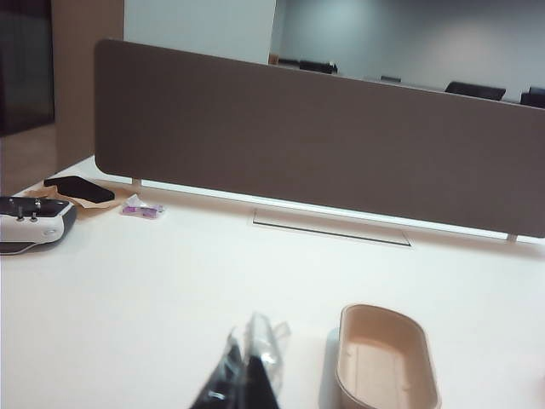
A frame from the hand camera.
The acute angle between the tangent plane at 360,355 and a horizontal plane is 3°.
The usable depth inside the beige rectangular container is 4.8 cm.
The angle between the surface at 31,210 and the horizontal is 6°.
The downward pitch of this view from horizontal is 20°.
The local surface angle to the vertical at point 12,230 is 1°.
